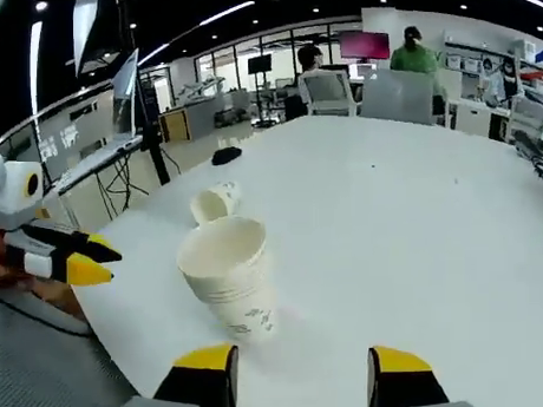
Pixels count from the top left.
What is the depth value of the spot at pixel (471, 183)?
0.421 m.
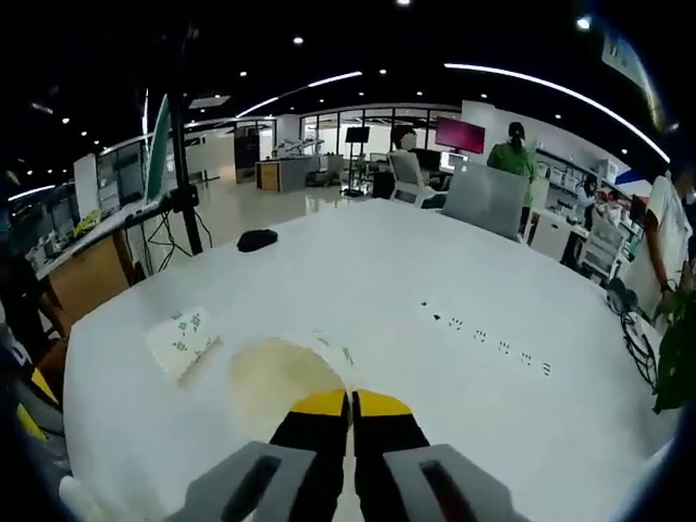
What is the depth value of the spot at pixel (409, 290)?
0.384 m.
